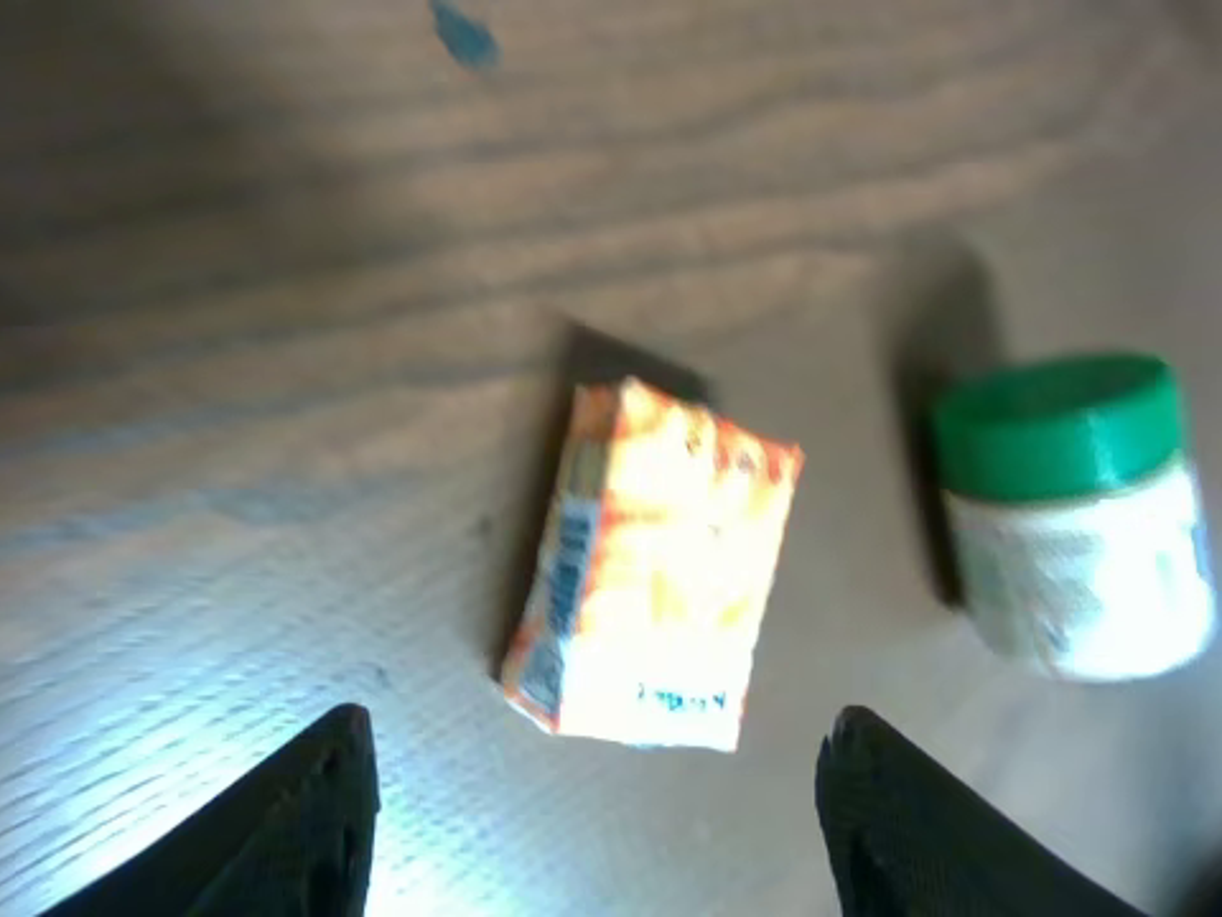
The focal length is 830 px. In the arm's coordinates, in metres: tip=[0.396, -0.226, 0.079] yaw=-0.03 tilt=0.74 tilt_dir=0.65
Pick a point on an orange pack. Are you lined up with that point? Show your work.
Orange pack: pixel (632, 645)
Going straight down, the gripper lands at: (333, 617)
Offset right in the picture ≈ 0.054 m
Offset up in the picture ≈ -0.006 m
Picture right, in the arm's axes = (cos(yaw), sin(yaw)) = (cos(-0.03), sin(-0.03)) = (1.000, -0.030)
Picture up, in the arm's axes = (-sin(yaw), cos(yaw)) = (0.030, 1.000)
Move = offset right × picture right + offset up × picture up = 0.054 × (1.000, -0.030) + (-0.006) × (0.030, 1.000) = (0.054, -0.008) m
Target = tip + move = (0.396, -0.226) + (0.054, -0.008) = (0.450, -0.234) m
Distance to move = √(0.054² + (-0.008)²) = 0.055 m
Lined up (within 0.02 m)? 0.055 ≥ 0.02, so no
